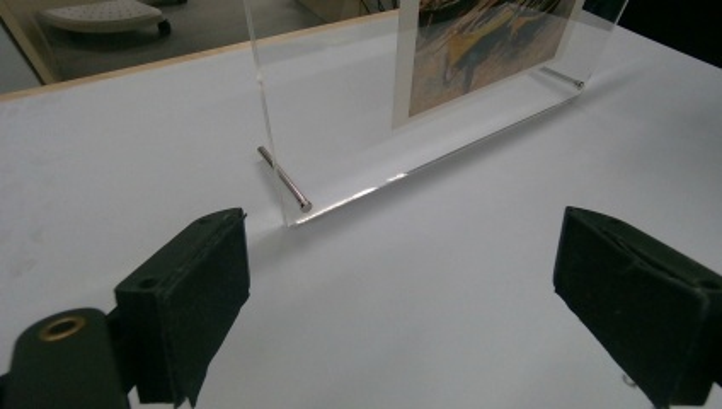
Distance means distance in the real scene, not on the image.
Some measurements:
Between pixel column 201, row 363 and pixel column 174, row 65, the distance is 35.7 cm.
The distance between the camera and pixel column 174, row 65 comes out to 35.3 cm.
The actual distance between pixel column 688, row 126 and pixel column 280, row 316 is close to 40.9 cm.
